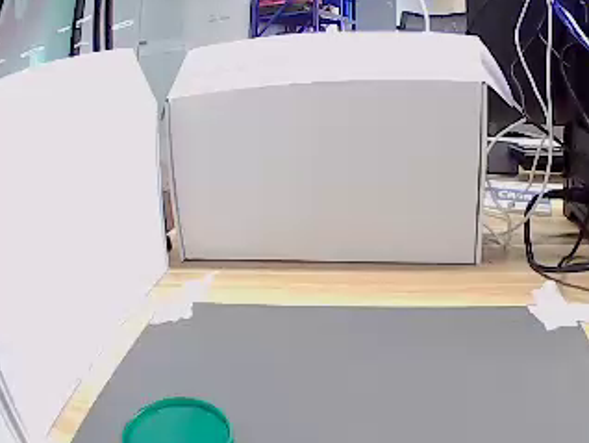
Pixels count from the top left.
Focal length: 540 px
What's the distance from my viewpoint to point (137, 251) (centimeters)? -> ~51.6 centimeters.
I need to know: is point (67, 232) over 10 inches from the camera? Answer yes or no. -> Yes.
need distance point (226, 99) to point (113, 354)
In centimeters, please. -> ~27.7 centimeters.
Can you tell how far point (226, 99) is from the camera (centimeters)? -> ~51.9 centimeters.
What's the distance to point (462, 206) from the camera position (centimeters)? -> ~49.8 centimeters.
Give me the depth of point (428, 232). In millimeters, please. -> ~517 millimeters.
